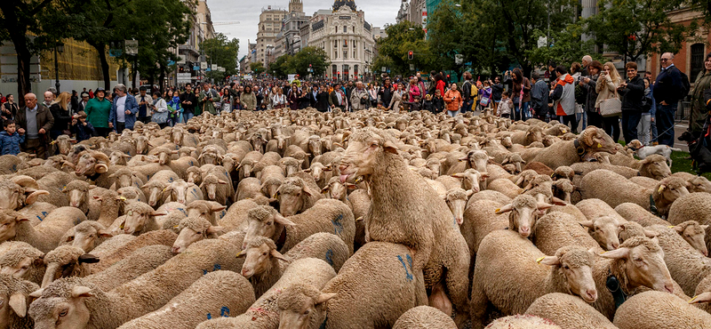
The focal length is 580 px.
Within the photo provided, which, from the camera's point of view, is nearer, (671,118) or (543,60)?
(671,118)

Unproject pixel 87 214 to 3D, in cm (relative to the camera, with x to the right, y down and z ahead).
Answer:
(-334, 63, 718)

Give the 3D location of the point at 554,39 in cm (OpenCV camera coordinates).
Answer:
(1012, -636, 2936)

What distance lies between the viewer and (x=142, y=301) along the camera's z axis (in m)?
4.25

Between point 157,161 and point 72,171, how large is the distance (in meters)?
1.39

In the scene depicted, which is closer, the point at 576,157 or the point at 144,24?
the point at 576,157

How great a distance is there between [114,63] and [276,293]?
4034cm

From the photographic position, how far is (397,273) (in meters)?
4.02

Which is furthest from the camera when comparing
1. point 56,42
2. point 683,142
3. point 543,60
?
point 543,60

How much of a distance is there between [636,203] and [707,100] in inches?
139

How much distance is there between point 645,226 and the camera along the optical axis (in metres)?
5.51

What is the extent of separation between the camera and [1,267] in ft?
14.4

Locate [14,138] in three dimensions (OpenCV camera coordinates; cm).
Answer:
(-651, -50, 1101)

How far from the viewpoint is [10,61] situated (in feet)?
77.0

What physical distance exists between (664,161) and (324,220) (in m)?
4.92

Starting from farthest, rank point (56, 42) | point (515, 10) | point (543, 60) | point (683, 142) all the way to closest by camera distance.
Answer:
1. point (515, 10)
2. point (543, 60)
3. point (56, 42)
4. point (683, 142)

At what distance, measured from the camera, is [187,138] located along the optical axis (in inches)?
532

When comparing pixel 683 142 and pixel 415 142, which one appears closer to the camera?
pixel 415 142

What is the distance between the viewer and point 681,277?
448cm

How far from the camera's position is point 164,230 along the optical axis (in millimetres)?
5512

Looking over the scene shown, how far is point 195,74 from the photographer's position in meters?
70.4

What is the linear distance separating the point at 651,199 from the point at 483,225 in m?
2.19

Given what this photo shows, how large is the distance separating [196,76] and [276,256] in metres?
76.1
